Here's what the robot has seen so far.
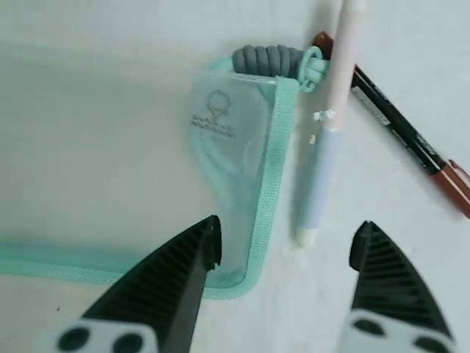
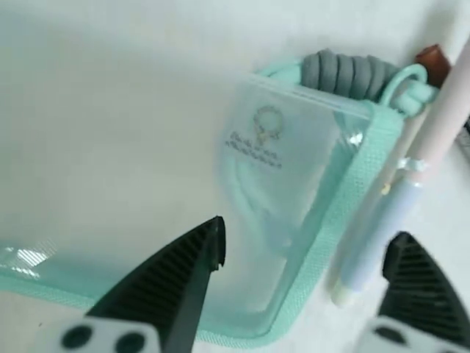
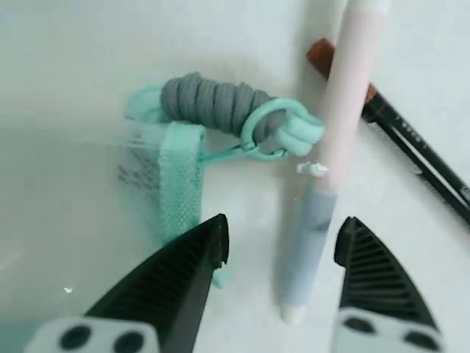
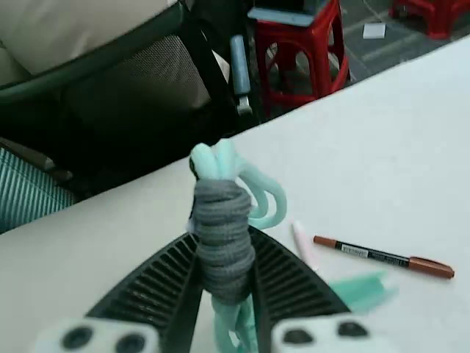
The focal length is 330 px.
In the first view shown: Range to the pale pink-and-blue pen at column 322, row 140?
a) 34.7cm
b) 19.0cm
b
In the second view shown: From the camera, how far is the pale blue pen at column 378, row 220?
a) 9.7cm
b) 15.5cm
b
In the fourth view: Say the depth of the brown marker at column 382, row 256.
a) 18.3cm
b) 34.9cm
b
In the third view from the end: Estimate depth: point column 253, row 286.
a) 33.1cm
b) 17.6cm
b
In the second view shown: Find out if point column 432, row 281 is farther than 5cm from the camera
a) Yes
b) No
a
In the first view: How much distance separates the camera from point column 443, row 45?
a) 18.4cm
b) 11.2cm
a
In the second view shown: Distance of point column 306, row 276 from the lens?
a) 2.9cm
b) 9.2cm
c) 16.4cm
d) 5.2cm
c
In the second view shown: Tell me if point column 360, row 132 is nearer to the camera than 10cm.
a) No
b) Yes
a
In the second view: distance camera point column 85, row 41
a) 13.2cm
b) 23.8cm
a
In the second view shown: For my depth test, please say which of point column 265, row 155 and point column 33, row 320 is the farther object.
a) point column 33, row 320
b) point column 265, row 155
a
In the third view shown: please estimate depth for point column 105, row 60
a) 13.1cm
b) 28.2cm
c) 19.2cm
a
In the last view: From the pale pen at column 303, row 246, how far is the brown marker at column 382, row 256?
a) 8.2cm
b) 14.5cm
a
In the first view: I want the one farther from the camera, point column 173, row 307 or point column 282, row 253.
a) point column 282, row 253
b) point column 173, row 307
a
